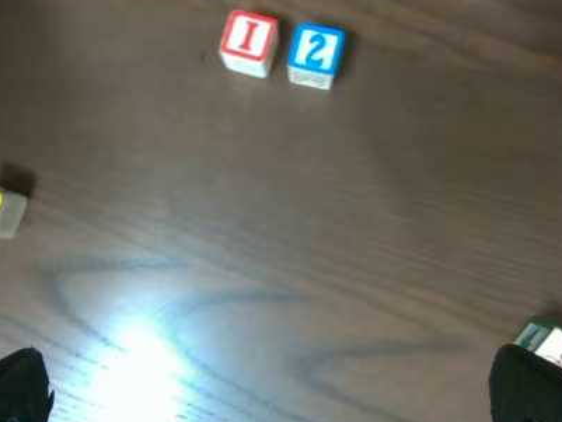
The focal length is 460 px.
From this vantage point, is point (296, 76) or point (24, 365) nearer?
point (24, 365)

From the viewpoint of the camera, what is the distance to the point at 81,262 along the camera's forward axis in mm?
317

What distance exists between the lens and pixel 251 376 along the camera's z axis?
0.31 meters

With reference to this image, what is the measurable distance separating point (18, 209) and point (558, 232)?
36.8cm

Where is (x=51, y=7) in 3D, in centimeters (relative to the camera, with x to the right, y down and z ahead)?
(-17.1, -15.1, 33.0)

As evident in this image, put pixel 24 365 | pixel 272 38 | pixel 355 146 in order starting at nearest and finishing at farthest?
pixel 24 365
pixel 272 38
pixel 355 146

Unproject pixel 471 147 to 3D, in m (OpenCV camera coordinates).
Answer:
(0.127, -0.042, 0.308)

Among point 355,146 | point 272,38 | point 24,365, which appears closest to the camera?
point 24,365

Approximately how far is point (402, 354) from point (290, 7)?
0.25m

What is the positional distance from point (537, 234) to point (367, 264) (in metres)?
0.11

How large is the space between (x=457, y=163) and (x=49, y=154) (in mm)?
286

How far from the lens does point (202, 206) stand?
0.32m

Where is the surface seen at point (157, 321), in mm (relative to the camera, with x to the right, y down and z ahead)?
(-86, 77, 312)

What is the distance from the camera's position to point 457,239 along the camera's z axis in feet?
1.00

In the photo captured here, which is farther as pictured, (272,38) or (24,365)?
(272,38)

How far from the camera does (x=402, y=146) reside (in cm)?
31.1

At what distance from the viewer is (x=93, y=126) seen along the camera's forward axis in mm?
323

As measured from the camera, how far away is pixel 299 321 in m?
0.31

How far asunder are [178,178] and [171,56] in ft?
0.29

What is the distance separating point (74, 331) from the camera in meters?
0.32

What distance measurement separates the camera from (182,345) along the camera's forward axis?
0.31 metres
